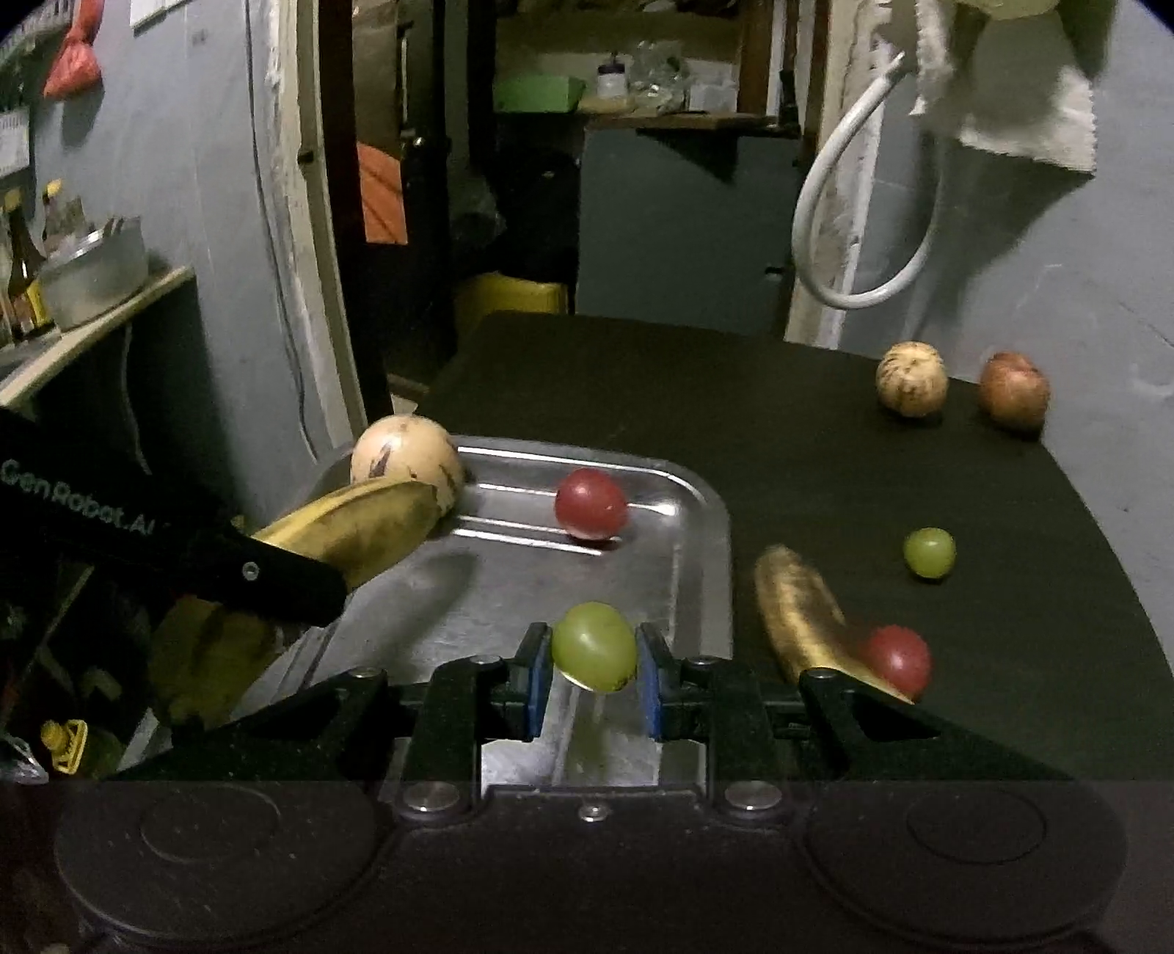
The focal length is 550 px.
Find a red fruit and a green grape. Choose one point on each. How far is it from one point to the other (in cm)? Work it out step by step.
Red fruit: pixel (588, 501), depth ≈ 23.0 cm
Green grape: pixel (593, 643), depth ≈ 13.7 cm
Difference in the image plane ≈ 3.7 cm
Depth difference = 23.0 - 13.7 = 9.3 cm
Total distance = √(difference in the image plane² + depth difference²) = √(3.7² + 9.3²) = 10.0 cm
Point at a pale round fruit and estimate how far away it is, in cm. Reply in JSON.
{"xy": [401, 445], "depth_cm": 22.1}
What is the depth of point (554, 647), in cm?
14.1
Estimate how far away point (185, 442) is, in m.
0.882
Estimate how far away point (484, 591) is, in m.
0.223
